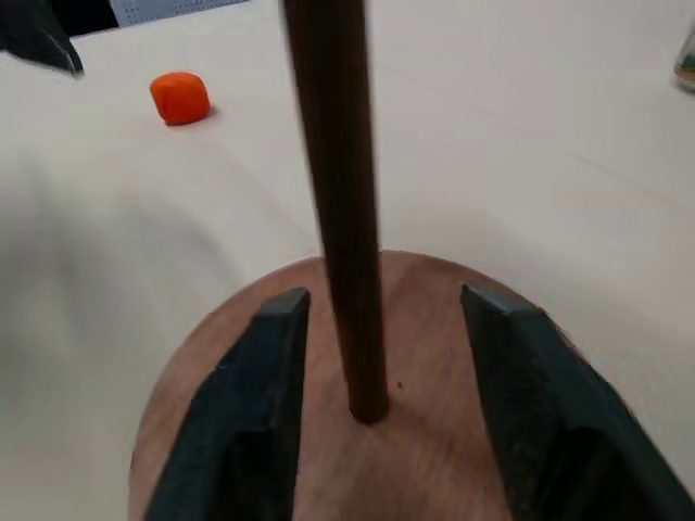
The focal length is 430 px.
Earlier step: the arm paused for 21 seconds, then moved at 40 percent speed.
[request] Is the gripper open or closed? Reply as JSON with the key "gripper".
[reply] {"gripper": "open"}
[request] What's the camera's distance to the orange cube at <179, 97>? Report lengths in cm.
[reply] around 32.1 cm
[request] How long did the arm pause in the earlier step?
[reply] 21 seconds
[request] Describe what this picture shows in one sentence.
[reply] Two dark gripper fingers are on either side of a dark brown rod that stands over a round brown wooden base on a pale surface, with a small orange object further back.
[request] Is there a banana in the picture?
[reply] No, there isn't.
